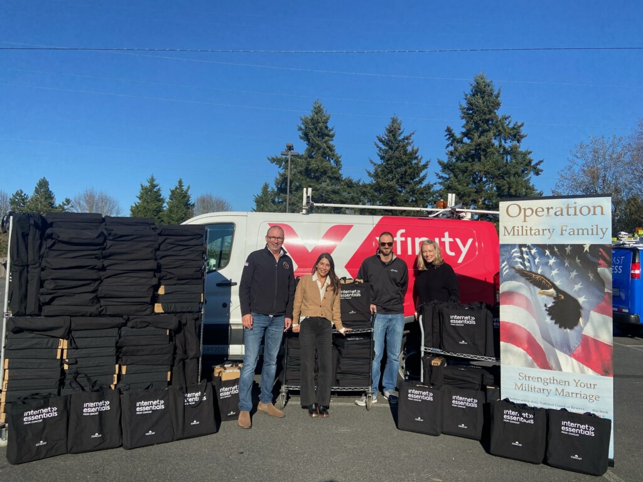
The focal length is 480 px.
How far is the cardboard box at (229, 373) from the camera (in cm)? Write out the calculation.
Edge pixels: (213, 372), (240, 372)
Physical size ~ 31.6 cm
Size in the image = 240 - 213 = 27 px
Depth = focal length * physical size / size in the image = 480 * 31.6 / 27 = 561.8 cm
